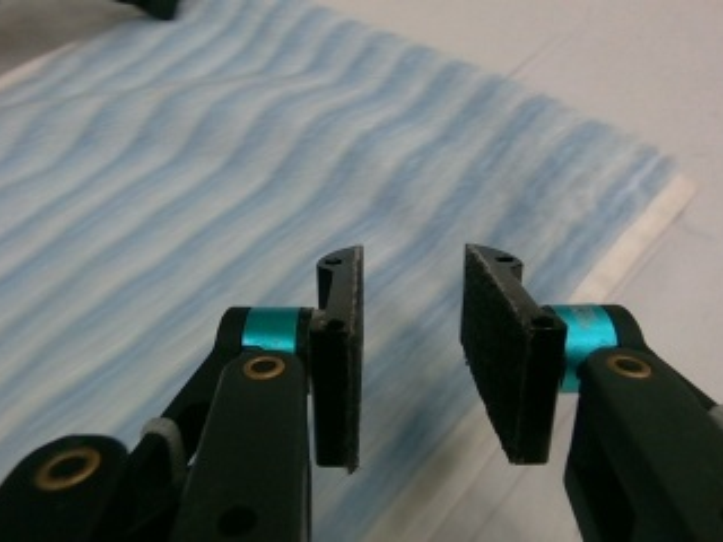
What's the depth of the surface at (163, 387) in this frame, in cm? About 13.8 cm
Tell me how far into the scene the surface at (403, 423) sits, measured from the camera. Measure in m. About 0.126 m
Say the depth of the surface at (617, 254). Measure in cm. About 14.8 cm
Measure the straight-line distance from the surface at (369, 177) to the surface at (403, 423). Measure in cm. About 8.8 cm
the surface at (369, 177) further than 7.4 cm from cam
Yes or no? Yes
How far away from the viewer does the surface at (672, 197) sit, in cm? About 15.8 cm
